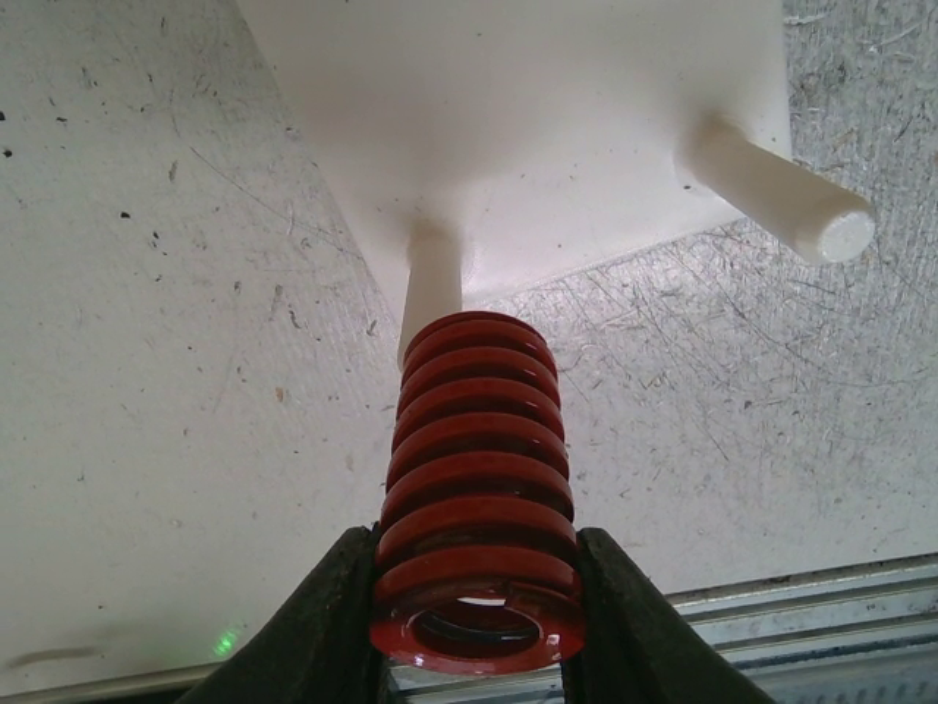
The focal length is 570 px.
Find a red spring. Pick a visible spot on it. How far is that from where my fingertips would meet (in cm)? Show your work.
Where the fingertips would meet: pixel (482, 560), depth ≈ 9.5 cm
Red spring: pixel (477, 590), depth ≈ 7.1 cm
Forward = object depth - fingertip depth = 7.1 - 9.5 = -2.4 cm
Right of the fingertips ≈ -0.1 cm
Down from the fingertips ≈ -0.5 cm
Total distance = √(forward² + right² + down²) = √((-2.4)² + (-0.1)² + (-0.5)²) = 2.5 cm
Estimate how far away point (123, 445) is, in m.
0.215
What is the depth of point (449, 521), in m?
0.076
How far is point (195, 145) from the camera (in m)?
0.159
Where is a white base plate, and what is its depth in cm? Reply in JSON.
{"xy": [516, 128], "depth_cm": 14.6}
